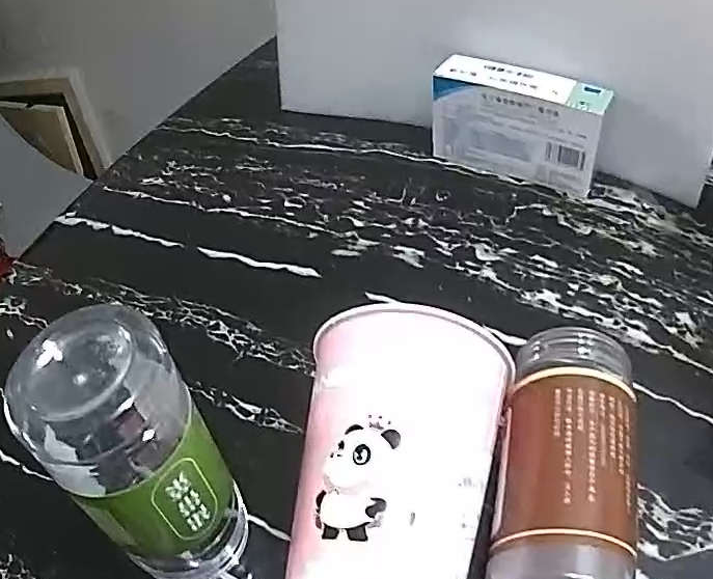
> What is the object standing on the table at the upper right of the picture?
It is a small, mostly white box with printed text and a barcode.
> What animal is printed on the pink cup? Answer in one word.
Panda
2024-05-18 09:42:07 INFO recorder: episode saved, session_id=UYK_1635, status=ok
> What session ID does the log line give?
UYK_1635
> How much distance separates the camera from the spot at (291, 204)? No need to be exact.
45 cm
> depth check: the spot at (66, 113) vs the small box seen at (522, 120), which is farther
the spot at (66, 113)
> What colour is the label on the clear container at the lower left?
Green
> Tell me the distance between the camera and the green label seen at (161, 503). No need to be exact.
21 cm
